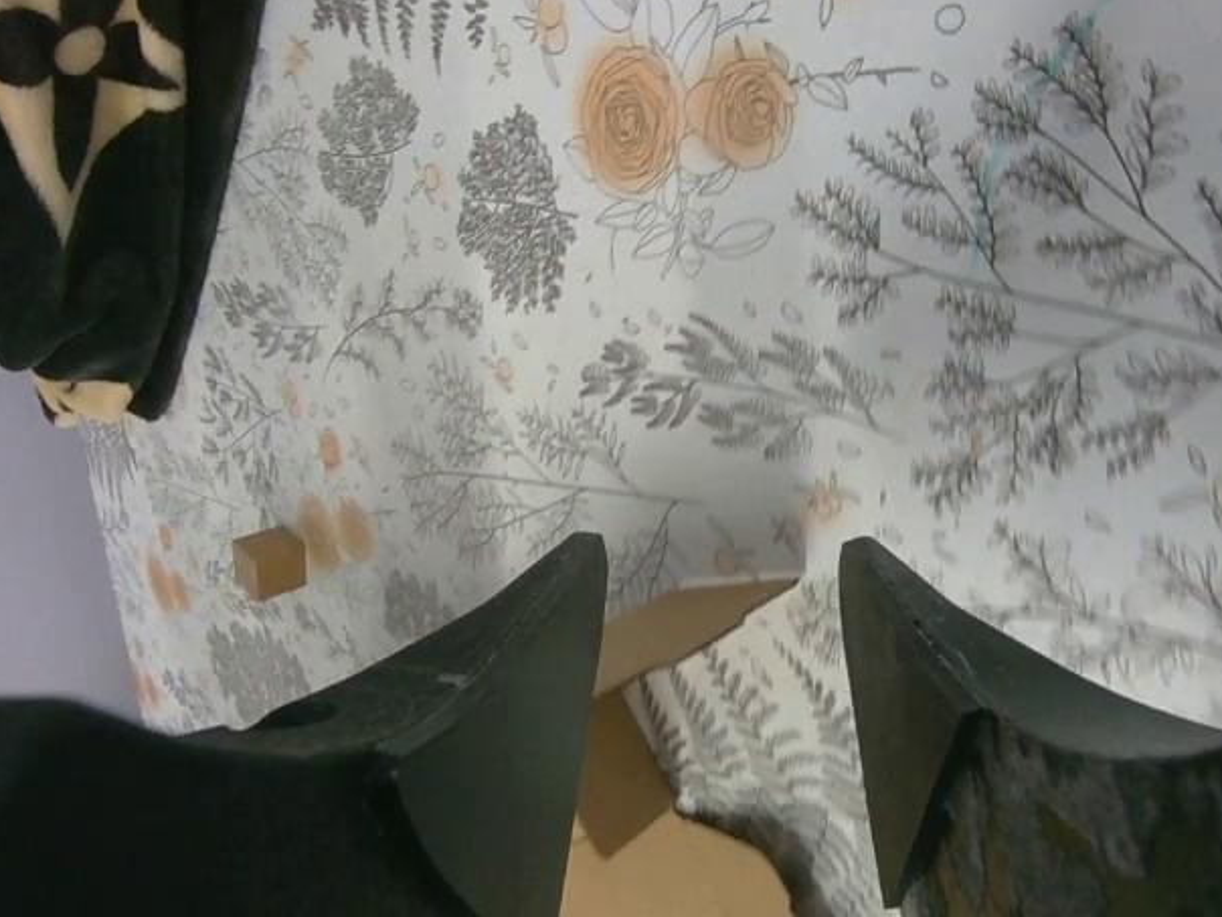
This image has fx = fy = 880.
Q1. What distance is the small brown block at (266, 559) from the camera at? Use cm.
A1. approximately 42.5 cm

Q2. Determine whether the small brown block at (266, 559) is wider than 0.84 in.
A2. yep

